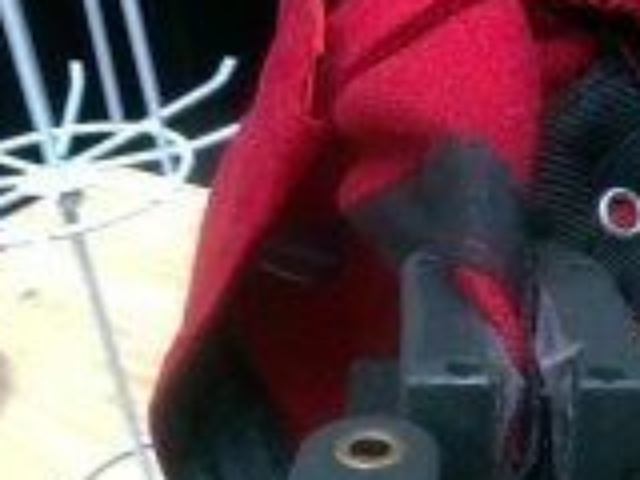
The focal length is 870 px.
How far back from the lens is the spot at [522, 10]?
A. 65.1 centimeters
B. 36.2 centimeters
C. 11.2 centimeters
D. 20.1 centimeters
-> C
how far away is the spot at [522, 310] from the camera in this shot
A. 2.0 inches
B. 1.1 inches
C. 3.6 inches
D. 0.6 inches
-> C
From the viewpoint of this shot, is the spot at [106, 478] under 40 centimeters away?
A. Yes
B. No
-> B
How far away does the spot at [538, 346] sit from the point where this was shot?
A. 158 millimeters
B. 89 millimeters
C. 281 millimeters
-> B
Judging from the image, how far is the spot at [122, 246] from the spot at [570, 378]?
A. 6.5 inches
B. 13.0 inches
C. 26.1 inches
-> C
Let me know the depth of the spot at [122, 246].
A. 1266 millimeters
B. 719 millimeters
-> B
